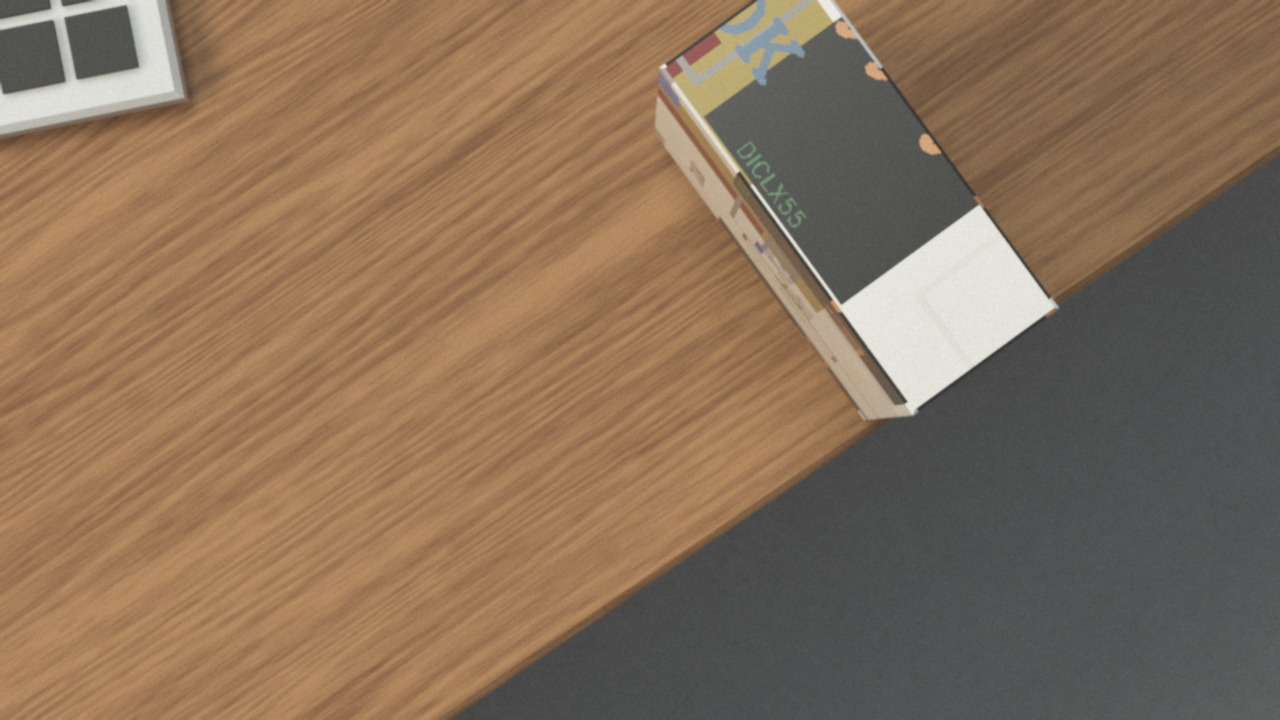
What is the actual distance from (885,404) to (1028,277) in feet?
0.225

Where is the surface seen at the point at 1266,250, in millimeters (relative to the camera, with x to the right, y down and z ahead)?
(295, -52, 1804)

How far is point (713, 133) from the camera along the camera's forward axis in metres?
0.814

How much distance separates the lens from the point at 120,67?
0.969m

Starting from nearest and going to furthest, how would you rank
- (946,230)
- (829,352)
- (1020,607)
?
(946,230)
(829,352)
(1020,607)

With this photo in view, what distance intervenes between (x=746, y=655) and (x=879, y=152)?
100.2 centimetres

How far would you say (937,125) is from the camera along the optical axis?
987 mm

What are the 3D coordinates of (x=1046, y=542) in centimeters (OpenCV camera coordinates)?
(19.1, 8.6, 180.0)

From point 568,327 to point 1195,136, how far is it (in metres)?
0.169

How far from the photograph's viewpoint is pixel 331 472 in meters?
0.984

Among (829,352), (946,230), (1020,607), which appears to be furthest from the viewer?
(1020,607)

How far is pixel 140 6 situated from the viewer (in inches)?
38.29

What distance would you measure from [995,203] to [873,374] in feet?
0.515

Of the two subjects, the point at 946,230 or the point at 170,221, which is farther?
the point at 170,221

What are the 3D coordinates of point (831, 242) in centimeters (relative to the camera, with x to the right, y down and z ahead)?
(4.1, -2.5, 81.3)

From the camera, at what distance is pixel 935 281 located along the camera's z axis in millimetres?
813

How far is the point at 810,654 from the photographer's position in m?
1.799

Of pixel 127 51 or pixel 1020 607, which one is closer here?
pixel 127 51

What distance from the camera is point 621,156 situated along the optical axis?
986 millimetres

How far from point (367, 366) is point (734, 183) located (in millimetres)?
175

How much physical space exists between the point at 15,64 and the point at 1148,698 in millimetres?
949

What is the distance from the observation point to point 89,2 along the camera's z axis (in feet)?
3.191
